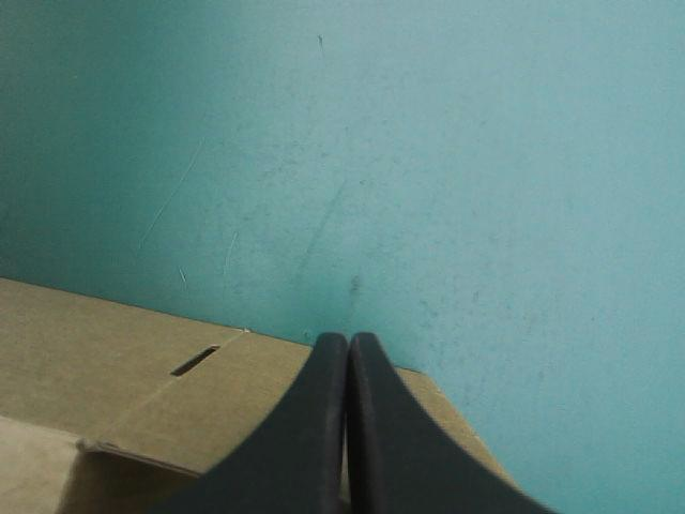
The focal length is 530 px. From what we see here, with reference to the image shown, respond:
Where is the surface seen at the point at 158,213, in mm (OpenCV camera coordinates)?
(-101, -10, 294)

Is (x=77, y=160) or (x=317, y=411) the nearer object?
(x=317, y=411)

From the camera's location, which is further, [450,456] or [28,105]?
[28,105]

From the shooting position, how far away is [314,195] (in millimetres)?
298

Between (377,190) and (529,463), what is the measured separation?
16.8 centimetres

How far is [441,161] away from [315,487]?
0.843 ft

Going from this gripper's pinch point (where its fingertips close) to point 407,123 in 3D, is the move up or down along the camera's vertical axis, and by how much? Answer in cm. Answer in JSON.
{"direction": "up", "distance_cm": 9.5}

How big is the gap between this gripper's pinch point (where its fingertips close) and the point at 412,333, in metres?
0.174

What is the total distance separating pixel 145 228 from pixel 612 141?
10.62 inches

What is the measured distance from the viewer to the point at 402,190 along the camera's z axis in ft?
0.986

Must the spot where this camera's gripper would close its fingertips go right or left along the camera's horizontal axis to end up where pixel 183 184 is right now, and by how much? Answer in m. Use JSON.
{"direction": "left", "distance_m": 0.089}

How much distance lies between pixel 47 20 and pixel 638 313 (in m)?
0.372

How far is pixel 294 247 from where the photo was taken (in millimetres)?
294

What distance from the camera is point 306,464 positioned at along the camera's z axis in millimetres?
70

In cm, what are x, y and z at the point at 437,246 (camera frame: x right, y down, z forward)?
(5.4, 0.8, 29.7)

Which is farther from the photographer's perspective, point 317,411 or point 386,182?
point 386,182

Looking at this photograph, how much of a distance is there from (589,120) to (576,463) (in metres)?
0.190

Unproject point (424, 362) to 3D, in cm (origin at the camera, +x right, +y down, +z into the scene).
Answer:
(4.5, 7.1, 28.9)

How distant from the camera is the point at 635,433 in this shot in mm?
288

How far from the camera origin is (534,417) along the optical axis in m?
0.288

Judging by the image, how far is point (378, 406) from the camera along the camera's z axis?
3.42 inches

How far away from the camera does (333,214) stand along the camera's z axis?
0.297 metres

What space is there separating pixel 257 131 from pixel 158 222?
0.075 meters

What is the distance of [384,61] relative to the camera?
0.309 meters

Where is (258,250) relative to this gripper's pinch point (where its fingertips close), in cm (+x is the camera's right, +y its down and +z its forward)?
(-4.7, -2.2, 17.1)
